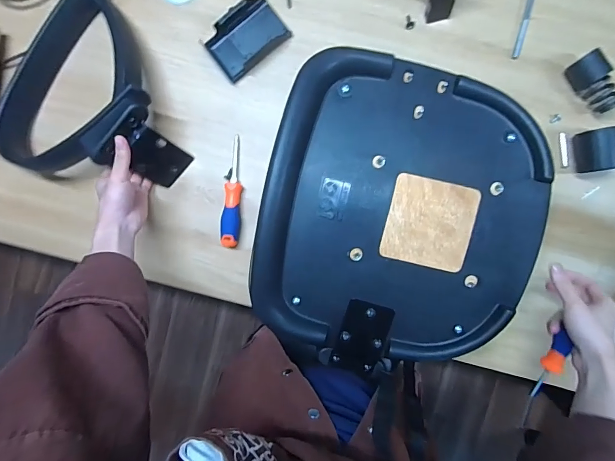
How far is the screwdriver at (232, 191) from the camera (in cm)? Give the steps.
Opposite edges: (235, 135), (229, 248)
Actual span parallel to the image plane: about 18.7 cm
Span in pixels = sqrt((235 - 229)^2 + (248 - 135)^2) = 113 px
Focal length: about 360 px
Distance from the camera = focal length * actual span / span in pixels = 360 * 18.7 / 113 = 59.6 cm
